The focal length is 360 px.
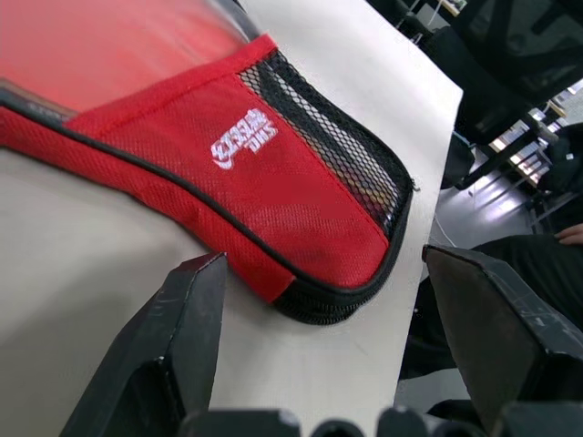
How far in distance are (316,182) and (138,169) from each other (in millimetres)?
75

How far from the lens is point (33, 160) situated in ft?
0.369

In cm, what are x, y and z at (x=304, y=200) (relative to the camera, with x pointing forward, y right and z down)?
(15.4, 0.6, -0.8)

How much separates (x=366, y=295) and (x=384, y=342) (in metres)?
0.033

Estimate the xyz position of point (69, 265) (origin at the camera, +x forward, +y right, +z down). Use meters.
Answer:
(0.105, -0.065, 0.014)

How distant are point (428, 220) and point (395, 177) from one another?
6.7cm

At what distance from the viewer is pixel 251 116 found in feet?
0.527

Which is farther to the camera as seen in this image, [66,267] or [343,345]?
[343,345]

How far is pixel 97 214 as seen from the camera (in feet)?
0.382

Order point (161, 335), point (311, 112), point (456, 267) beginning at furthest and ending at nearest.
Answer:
point (311, 112) → point (456, 267) → point (161, 335)

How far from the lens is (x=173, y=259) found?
0.124 meters

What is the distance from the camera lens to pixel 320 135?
19.1cm

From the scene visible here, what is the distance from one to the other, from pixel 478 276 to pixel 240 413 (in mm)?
57

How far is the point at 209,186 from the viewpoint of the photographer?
130 millimetres

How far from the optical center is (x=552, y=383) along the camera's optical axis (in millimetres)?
61

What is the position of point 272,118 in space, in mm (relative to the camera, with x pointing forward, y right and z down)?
(168, -9, -47)

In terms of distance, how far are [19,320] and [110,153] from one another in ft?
0.180

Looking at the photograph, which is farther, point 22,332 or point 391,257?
point 391,257

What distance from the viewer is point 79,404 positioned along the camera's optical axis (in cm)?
5.6

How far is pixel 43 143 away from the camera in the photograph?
10.9 cm

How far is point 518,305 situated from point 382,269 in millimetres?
90

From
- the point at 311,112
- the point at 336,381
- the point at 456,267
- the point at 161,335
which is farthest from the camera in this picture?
the point at 311,112
